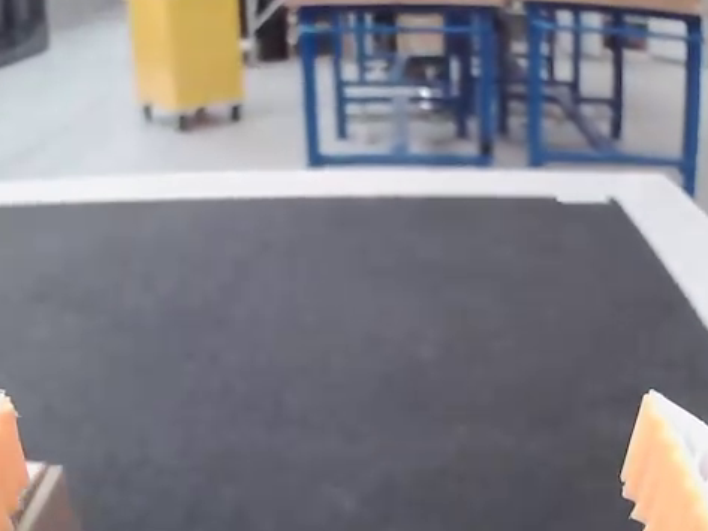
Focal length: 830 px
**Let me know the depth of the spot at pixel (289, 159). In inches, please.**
Its depth is about 132.6 in.

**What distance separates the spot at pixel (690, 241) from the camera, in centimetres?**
Roughly 84.6 cm.

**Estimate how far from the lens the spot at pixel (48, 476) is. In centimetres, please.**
I'd estimate 32.7 cm.

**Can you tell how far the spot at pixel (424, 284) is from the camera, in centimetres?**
Depth: 73.7 cm.

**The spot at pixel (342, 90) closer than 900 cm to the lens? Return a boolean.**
True

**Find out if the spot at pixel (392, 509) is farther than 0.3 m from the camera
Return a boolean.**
True

